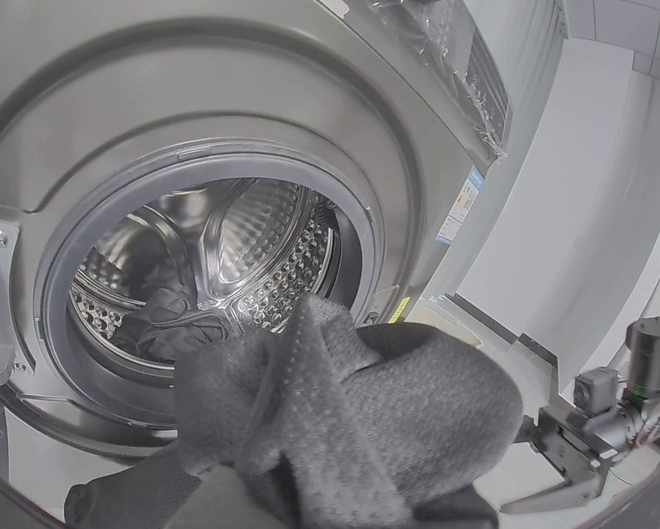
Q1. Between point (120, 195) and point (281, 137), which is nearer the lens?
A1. Point (120, 195).

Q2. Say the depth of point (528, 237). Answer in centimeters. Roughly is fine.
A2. 207 cm.

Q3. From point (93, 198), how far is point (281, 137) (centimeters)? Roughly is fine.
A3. 12 cm.

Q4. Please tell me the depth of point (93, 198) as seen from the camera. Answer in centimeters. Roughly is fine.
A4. 12 cm.

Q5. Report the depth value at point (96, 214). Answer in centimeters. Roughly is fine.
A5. 12 cm.

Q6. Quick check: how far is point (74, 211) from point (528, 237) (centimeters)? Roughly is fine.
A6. 271 cm.

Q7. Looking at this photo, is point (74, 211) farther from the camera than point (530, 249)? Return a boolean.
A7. False

